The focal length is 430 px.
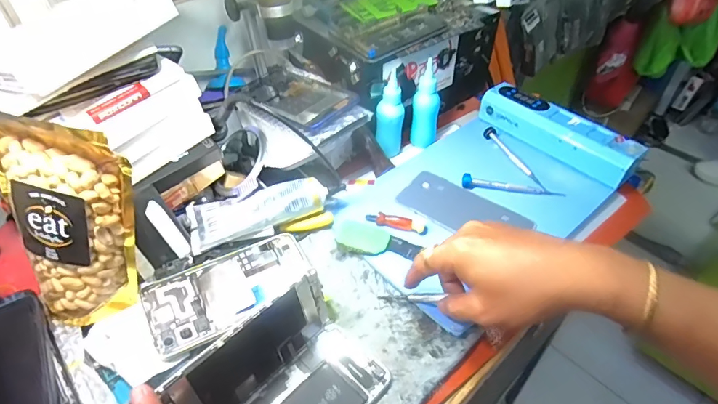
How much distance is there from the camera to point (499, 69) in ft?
2.700

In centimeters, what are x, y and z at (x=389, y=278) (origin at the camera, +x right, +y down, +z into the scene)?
(3.1, 7.8, 43.7)

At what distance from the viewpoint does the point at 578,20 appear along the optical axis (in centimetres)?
97.8

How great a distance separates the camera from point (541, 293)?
30.5cm

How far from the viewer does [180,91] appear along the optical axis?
42.8 cm

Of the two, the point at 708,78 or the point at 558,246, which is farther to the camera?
the point at 708,78

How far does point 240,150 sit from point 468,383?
14.67 inches

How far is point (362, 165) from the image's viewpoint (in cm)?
55.2

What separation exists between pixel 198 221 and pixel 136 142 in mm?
99

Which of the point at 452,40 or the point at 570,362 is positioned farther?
the point at 570,362

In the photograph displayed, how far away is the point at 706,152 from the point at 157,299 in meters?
2.500

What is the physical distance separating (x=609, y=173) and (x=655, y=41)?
120.8 cm

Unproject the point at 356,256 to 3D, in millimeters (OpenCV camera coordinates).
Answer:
(-3, 57, 457)

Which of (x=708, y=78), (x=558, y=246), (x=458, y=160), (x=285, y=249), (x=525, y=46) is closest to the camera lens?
(x=558, y=246)

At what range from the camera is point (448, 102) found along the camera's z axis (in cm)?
64.5

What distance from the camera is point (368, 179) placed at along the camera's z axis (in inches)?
21.62

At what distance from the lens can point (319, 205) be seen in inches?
18.14

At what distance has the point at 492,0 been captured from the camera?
609 millimetres

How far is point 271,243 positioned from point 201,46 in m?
0.332

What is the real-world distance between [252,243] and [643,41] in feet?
5.010

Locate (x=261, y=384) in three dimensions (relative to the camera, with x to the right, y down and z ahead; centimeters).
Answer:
(-8.2, 15.4, 36.3)

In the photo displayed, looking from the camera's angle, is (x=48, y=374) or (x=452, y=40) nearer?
(x=48, y=374)

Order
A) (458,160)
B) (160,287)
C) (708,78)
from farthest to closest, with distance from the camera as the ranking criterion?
(708,78) > (458,160) > (160,287)
